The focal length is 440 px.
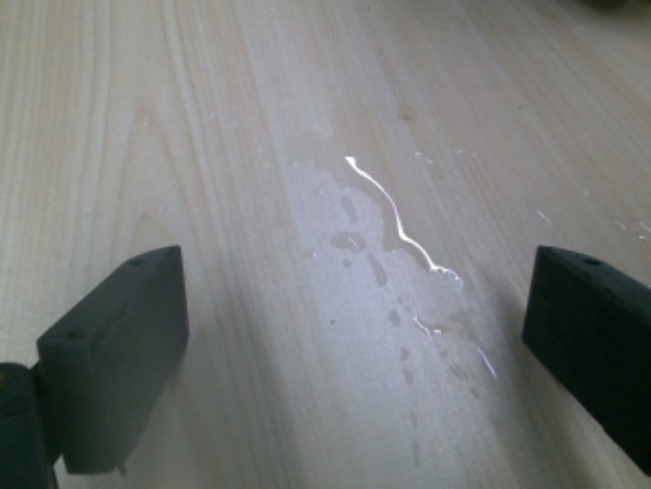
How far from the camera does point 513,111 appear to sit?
0.453 ft

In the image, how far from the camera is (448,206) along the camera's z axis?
0.120 m

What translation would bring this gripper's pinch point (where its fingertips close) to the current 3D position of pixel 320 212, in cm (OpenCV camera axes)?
(-0.8, -1.5, 0.6)

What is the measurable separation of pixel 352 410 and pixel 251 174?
0.225 ft

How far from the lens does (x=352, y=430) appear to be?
0.304 feet

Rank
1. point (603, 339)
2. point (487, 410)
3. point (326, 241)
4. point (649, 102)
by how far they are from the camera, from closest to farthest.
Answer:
point (603, 339) < point (487, 410) < point (326, 241) < point (649, 102)

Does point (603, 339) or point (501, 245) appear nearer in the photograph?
point (603, 339)

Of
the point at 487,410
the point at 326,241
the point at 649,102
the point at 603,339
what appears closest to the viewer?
the point at 603,339

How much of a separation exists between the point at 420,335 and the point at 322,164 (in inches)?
2.18

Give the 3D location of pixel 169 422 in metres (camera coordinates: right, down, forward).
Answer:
(-0.033, 0.038, 0.093)

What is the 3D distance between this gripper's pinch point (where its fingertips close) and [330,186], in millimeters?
26

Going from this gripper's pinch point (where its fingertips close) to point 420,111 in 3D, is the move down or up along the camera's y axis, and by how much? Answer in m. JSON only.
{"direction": "up", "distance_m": 0.048}

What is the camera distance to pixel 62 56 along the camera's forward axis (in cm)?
15.0

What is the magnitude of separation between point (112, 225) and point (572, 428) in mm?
119

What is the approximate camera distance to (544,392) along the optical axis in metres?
0.097

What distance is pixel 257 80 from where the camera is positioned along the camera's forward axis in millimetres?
144

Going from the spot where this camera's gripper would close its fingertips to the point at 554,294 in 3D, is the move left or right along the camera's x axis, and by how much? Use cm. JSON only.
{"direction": "right", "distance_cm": 3.6}

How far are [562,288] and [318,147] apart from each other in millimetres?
76

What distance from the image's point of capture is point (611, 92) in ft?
0.467

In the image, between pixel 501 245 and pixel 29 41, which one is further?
pixel 29 41

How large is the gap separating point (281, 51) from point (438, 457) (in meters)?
0.131

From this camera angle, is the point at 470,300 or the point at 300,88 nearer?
the point at 470,300

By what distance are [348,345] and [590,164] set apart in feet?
0.291

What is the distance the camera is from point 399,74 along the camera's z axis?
14.6 cm

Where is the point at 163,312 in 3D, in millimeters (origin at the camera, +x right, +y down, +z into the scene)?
(-28, 12, 75)

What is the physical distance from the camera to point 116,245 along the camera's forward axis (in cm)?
11.3

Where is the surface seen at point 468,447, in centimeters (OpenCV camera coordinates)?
(2.9, 4.2, 9.1)
